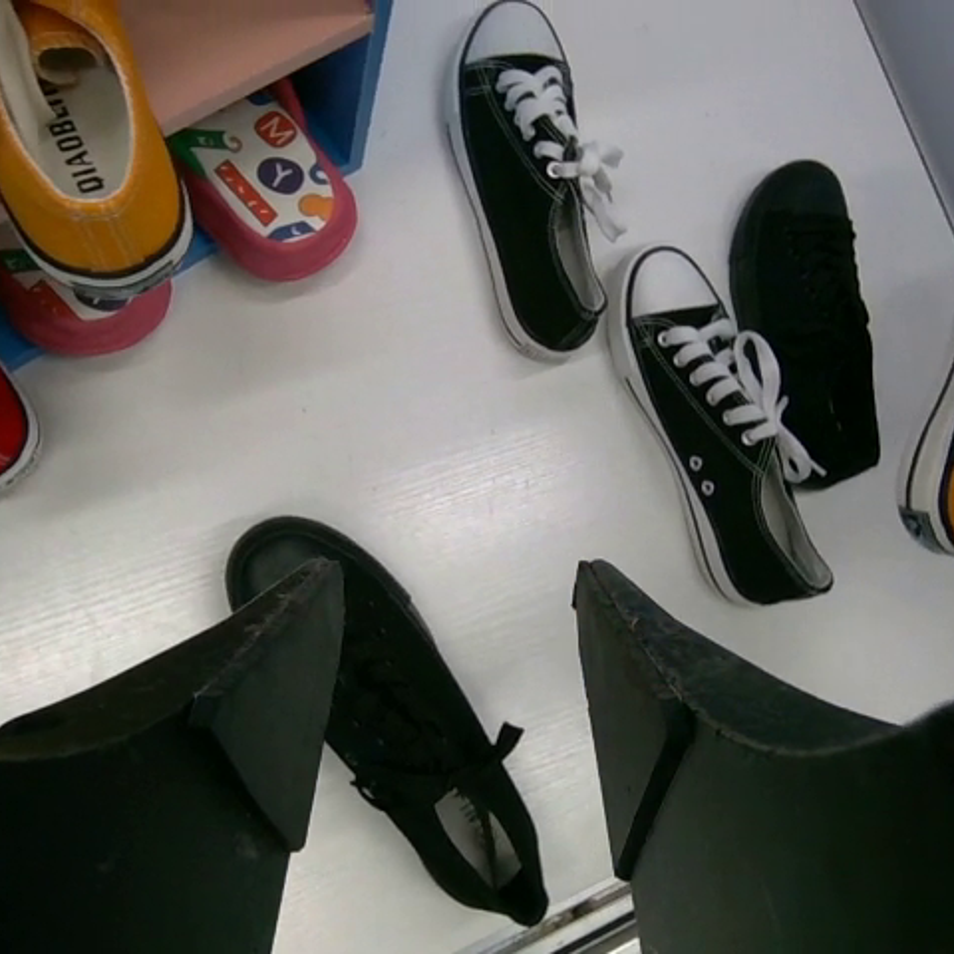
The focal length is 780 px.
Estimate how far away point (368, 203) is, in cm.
51.4
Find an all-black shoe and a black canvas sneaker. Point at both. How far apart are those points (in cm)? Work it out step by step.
All-black shoe: at (406, 730), depth ~ 39.2 cm
Black canvas sneaker: at (702, 378), depth ~ 48.3 cm
Difference in the image plane ~ 25.8 cm
Depth difference = 48.3 - 39.2 = 9.1 cm
Distance = sqrt(difference in the image plane**2 + depth difference**2) = sqrt(25.8**2 + 9.1**2) = 27.4 cm
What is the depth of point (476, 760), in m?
0.406
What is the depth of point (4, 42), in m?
0.274
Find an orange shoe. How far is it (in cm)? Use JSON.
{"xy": [38, 74], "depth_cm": 29.5}
